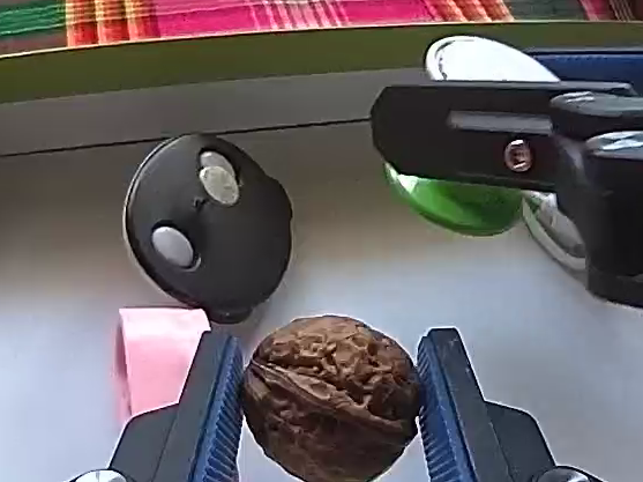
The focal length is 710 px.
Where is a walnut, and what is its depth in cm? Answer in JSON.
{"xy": [329, 393], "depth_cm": 10.6}
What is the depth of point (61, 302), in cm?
15.7
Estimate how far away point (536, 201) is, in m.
0.187
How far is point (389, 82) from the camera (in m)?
0.196
